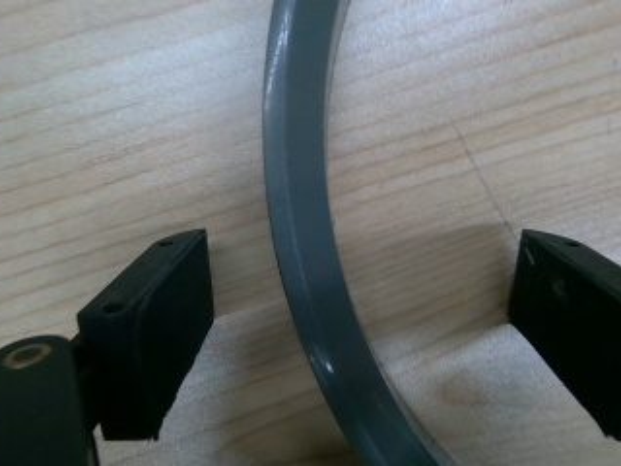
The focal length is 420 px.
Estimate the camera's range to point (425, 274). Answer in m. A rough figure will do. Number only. 0.10
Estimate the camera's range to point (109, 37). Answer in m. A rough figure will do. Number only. 0.10
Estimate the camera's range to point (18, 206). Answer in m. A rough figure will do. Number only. 0.10
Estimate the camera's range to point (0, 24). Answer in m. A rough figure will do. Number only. 0.10
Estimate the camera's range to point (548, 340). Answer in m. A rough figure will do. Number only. 0.08
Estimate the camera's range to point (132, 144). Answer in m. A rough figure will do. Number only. 0.10
